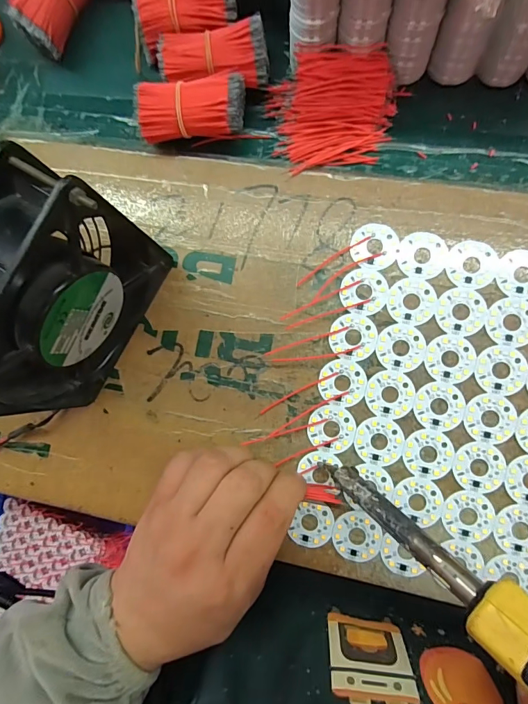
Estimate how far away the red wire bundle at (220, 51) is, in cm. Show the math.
Opposite edges: (158, 69), (267, 50)
Actual span ≈ 7.4 cm
Apparent span = √((267 - 158)² + (69 - 50)²) = 111 px
Focal length ≈ 400 px
Distance from the camera = focal length · actual span / apparent span = 400 · 7.4 / 111 = 26.7 cm
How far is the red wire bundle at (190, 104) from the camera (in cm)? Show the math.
Opposite edges: (136, 114), (244, 103)
Actual span ≈ 7.3 cm
Apparent span = √((244 - 136)² + (114 - 103)²) = 109 px
Distance from the camera = focal length · actual span / apparent span = 400 · 7.3 / 109 = 26.8 cm
